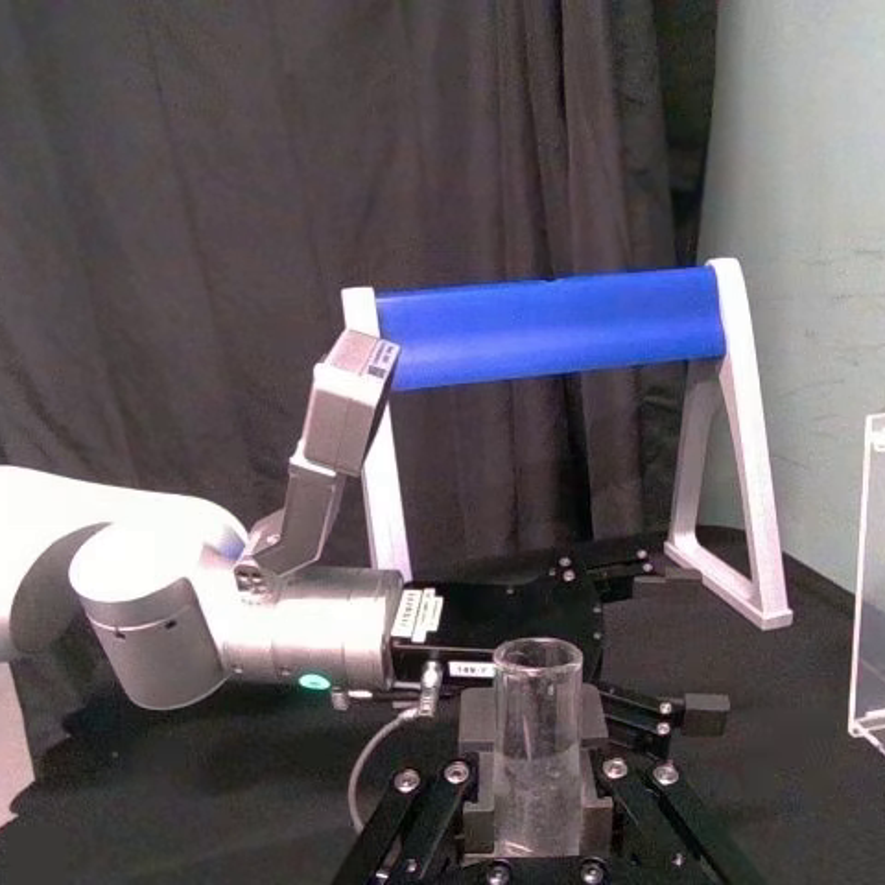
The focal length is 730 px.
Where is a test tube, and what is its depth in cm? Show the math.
Position in the image: (537, 725)
Edge pixels: (493, 747), (581, 747)
Apparent size = 581 - 493 = 88 px
Actual size: about 1.8 cm
Distance = focal length * actual size / apparent size = 730 * 1.8 / 88 = 14.9 cm
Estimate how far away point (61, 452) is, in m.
1.222
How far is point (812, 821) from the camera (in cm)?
36.0
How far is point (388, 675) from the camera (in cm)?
33.2
